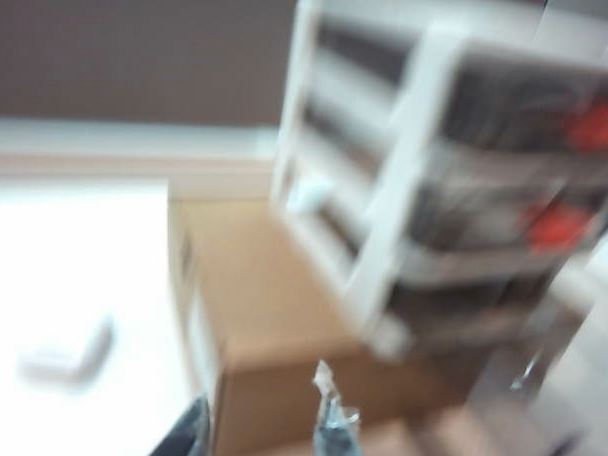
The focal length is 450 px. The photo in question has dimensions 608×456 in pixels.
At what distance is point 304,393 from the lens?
24.1 cm

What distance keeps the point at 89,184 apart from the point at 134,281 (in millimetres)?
183

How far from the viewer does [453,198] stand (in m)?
0.201

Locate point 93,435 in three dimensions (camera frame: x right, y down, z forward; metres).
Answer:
(-0.115, 0.113, 0.248)

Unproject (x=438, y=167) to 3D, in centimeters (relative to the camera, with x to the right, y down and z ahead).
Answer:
(5.6, -2.6, 19.0)

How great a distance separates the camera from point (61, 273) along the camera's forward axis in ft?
1.182

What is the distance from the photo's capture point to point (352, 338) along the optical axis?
0.234 m

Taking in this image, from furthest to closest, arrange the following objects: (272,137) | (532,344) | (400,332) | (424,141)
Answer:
(272,137), (532,344), (400,332), (424,141)

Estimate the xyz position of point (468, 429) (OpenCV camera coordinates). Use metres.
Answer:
(0.109, 0.133, 0.298)

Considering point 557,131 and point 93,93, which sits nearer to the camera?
point 557,131

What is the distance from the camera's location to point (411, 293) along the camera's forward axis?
232 mm

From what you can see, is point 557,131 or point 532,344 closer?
point 557,131

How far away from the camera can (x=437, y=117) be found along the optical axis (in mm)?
180

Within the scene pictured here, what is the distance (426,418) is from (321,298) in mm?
124

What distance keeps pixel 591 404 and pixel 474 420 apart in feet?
0.348

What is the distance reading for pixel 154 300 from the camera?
351 mm

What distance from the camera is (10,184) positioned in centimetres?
46.7

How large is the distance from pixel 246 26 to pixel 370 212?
425 millimetres

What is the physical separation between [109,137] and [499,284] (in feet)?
1.658

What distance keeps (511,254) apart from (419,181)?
7.8cm

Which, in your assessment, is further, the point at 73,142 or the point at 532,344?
the point at 73,142

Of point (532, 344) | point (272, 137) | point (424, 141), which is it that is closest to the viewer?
point (424, 141)

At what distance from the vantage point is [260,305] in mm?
236
